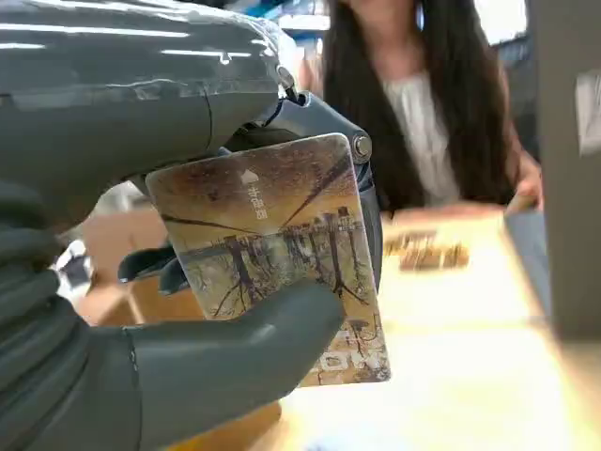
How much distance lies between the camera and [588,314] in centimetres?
22.5

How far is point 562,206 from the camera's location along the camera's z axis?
0.206 meters

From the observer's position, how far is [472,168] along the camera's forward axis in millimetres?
601

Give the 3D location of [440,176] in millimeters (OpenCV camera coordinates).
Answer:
(230, -80, 640)

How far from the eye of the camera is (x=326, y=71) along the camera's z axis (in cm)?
66.4

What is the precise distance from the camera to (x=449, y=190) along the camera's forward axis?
2.108 ft

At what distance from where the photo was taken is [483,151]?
0.583 metres

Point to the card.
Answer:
(271, 253)

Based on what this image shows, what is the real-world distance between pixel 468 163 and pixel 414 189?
3.83 inches

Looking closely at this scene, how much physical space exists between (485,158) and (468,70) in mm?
129

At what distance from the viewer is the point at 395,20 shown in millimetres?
582

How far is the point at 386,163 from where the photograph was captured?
66.2 centimetres

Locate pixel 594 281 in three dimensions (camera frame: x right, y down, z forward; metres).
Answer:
(0.171, 0.033, 0.217)
